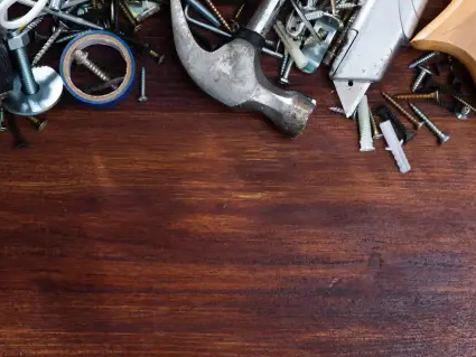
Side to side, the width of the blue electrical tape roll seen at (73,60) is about 0.04 meters.
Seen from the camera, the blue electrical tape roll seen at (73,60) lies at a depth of 0.51 meters.
